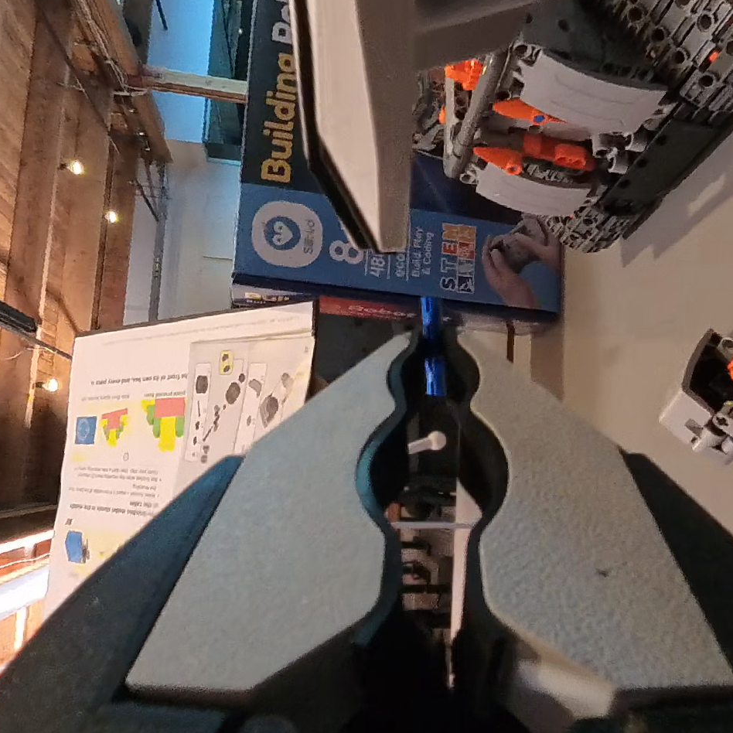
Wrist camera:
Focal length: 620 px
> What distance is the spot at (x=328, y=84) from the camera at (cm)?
About 11.7 cm.
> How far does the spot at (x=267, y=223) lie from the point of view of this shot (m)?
Maybe 0.408 m.
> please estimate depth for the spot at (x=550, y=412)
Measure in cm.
The camera is 10.1 cm from the spot at (x=550, y=412).
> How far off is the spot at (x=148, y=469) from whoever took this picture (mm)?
Approximately 486 mm.
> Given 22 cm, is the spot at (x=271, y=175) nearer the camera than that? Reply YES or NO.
NO
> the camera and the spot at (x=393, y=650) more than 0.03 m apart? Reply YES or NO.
YES
